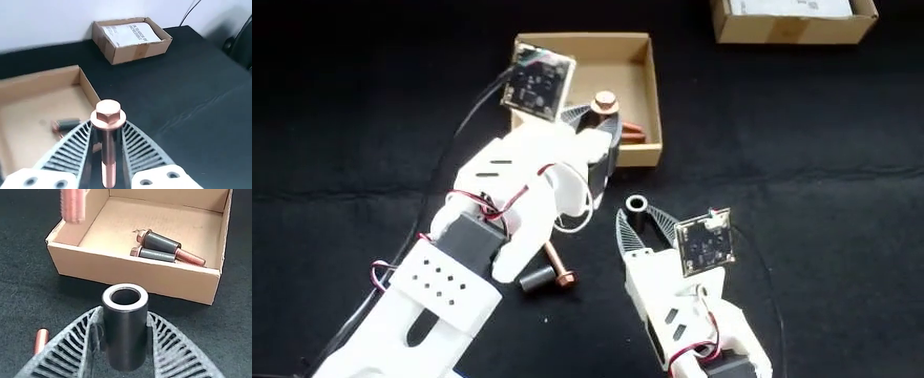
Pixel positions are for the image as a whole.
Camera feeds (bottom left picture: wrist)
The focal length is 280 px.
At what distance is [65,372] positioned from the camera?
0.092m

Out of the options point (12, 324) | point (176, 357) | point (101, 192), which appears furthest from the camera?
point (101, 192)

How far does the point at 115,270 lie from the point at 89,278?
3.2 cm

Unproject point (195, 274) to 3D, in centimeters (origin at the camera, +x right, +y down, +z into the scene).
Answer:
(5.4, -0.7, 21.5)

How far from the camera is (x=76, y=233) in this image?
0.283m

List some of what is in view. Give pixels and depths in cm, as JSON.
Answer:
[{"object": "black sleeve", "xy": [124, 330], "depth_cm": 11.3}]

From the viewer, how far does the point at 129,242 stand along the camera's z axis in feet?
0.957

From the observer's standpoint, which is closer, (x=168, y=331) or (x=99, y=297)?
(x=168, y=331)

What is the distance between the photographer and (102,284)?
25.9cm

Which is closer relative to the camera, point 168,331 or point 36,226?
point 168,331

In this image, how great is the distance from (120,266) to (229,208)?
127 mm

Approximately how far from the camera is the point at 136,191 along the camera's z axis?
12.88 inches

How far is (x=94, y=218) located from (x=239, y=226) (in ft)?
0.531

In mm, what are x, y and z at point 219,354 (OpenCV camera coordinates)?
(69, 53, 209)

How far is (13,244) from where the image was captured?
11.97 inches

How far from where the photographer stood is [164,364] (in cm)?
9.6

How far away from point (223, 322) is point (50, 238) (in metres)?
0.163

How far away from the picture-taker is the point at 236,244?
28.5 centimetres
